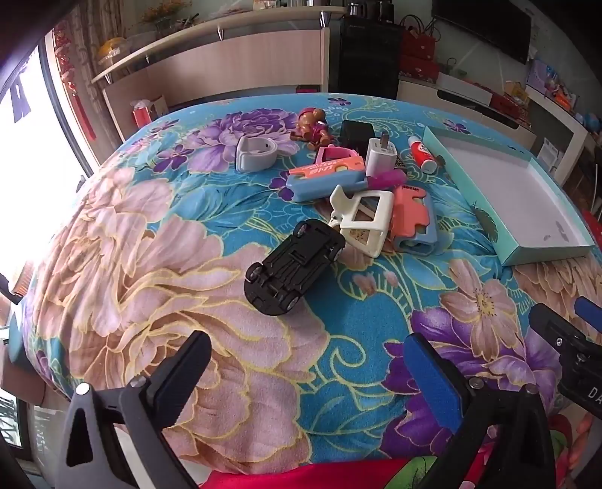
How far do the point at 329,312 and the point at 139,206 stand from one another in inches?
9.62

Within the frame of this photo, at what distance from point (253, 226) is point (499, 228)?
228 mm

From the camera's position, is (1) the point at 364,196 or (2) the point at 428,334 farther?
(1) the point at 364,196

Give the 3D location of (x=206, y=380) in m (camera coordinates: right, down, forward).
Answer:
(-0.063, 0.074, 0.125)

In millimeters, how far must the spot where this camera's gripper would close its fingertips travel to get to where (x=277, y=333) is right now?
23

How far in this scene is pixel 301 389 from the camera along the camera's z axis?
0.123 meters

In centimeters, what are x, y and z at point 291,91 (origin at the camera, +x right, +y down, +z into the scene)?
(-9.8, -120.2, 126.7)

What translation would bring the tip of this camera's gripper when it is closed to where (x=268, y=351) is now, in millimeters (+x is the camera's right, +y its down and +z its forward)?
(-23, 19, 5)

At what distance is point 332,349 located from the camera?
136 mm

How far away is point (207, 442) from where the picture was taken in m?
0.102

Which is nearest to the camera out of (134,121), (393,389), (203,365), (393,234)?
(203,365)

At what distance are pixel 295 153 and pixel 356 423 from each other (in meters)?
0.277

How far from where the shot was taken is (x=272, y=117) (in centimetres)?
32.8

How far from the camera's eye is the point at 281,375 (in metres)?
0.128

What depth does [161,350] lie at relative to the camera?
13.5 centimetres

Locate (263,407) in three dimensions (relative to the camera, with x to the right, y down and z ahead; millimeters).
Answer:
(-25, 85, 117)

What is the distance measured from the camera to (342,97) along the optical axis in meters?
0.370

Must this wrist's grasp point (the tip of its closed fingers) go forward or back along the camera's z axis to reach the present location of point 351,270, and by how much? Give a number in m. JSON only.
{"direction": "forward", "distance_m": 0.035}

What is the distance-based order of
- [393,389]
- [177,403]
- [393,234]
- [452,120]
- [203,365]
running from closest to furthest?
1. [177,403]
2. [203,365]
3. [393,389]
4. [393,234]
5. [452,120]

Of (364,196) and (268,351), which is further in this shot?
(364,196)

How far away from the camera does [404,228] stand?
164 mm

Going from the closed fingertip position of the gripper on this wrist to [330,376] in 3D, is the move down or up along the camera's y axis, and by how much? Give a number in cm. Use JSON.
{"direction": "down", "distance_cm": 3.2}

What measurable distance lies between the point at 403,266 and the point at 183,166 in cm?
28.7

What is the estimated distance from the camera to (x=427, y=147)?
0.896 feet

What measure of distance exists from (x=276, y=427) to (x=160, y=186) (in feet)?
0.918

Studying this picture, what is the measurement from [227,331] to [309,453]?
9.5cm

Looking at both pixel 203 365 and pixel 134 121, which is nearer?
pixel 203 365
